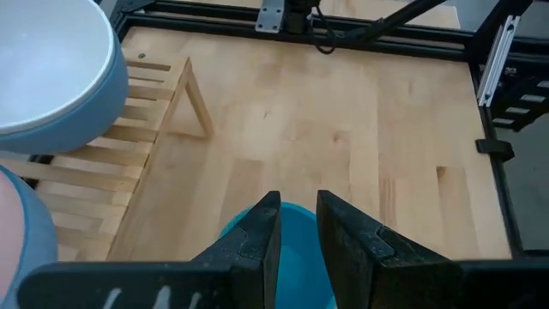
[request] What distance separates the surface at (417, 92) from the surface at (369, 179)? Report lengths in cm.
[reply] 21.6 centimetres.
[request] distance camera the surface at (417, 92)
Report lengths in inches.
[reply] 20.7 inches.
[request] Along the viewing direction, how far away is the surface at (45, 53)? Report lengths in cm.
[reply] 25.8 centimetres.
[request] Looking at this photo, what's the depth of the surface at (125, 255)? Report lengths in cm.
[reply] 38.8 centimetres.
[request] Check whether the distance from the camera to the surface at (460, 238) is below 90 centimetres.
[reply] Yep.
